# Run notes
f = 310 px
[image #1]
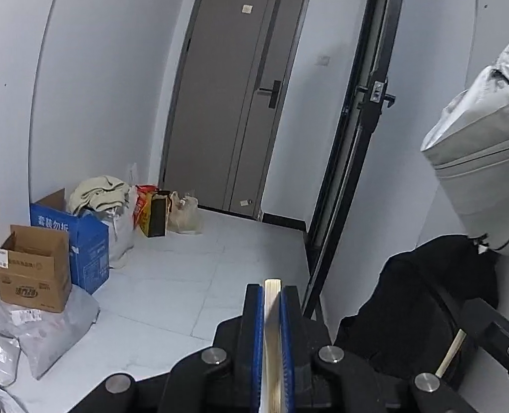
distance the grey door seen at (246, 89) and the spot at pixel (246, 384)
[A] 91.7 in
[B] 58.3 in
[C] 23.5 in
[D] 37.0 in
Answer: [A] 91.7 in
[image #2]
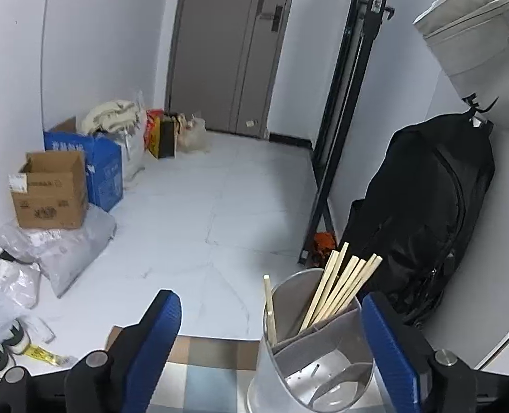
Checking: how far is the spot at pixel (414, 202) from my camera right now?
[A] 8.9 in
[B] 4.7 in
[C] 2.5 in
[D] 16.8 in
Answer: [D] 16.8 in
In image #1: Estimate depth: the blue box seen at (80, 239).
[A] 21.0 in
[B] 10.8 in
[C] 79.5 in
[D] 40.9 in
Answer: [D] 40.9 in
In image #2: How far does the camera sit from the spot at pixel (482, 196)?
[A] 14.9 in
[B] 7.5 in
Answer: [A] 14.9 in
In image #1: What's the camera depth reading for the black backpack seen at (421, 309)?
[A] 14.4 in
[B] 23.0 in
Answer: [A] 14.4 in
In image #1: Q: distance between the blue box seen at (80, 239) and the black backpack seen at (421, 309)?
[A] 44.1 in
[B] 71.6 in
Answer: [A] 44.1 in
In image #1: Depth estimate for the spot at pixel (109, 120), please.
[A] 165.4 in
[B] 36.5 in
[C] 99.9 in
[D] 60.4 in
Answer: [D] 60.4 in
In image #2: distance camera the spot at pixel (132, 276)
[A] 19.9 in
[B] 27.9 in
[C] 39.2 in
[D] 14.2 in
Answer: [C] 39.2 in
